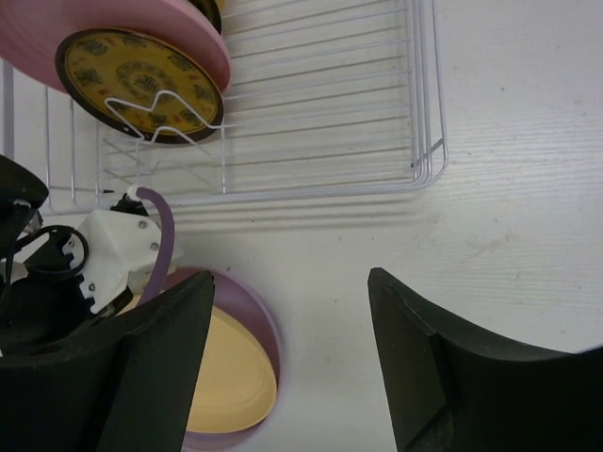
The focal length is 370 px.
The actual distance between the pink plate @ <141, 28> and the small dark amber patterned plate @ <141, 85> is close to 7.4 centimetres.
Of the small dark amber patterned plate @ <141, 85> and the pink plate @ <141, 28>, the more remote from the camera is the small dark amber patterned plate.
Between the spot at pixel <166, 153> and the spot at pixel <435, 215>, the one that lies farther from the camera is the spot at pixel <166, 153>.
The vector from the spot at pixel <161, 325> to the spot at pixel <435, 215> has a length of 30.4 centimetres.
The distance between the lens and the spot at pixel <161, 325> is 9.6 centimetres.
The spot at pixel <252, 220> sits 40.3 centimetres from the camera.
The spot at pixel <226, 214> lies at a distance from the spot at pixel <307, 253> of about 10.2 centimetres.
